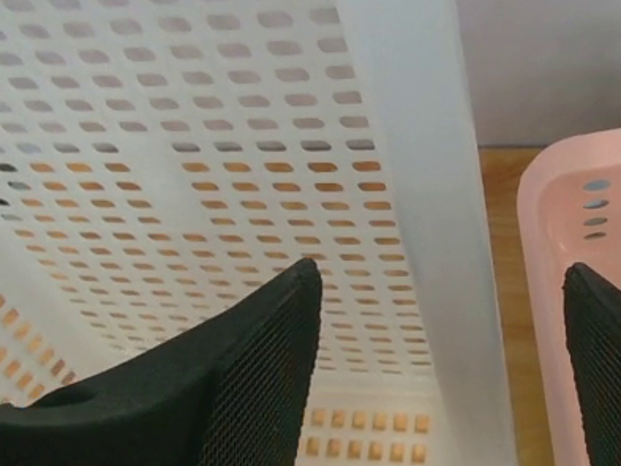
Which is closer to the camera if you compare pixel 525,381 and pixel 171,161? Pixel 171,161
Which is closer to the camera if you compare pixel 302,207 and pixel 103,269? Pixel 302,207
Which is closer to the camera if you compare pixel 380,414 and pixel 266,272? Pixel 266,272
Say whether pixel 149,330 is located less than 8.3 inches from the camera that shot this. No
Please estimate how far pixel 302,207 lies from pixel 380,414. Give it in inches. Approximately 5.3 inches
